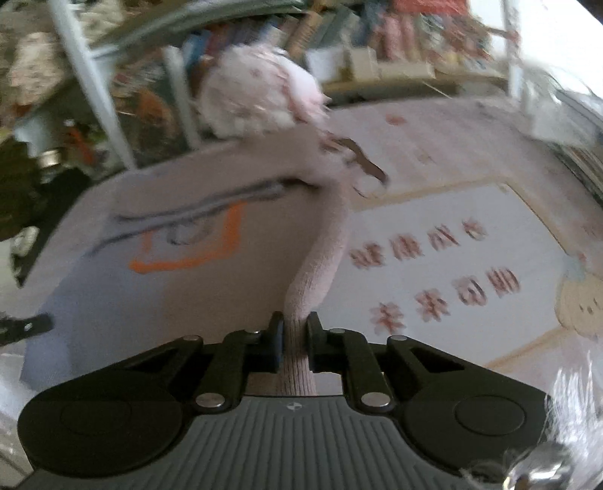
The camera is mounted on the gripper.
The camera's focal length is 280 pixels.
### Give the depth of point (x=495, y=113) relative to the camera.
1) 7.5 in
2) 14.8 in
2

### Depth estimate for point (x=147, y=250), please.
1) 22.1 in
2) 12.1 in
2

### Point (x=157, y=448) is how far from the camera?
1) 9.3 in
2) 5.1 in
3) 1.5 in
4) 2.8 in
3

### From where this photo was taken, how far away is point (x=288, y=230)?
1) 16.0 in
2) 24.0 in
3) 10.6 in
3

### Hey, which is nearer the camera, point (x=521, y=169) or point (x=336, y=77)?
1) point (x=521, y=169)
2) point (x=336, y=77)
1

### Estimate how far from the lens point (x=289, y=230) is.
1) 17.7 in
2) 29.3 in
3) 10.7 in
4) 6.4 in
3

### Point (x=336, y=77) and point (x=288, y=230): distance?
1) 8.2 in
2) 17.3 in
2

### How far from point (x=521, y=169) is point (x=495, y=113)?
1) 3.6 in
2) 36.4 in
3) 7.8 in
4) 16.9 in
3

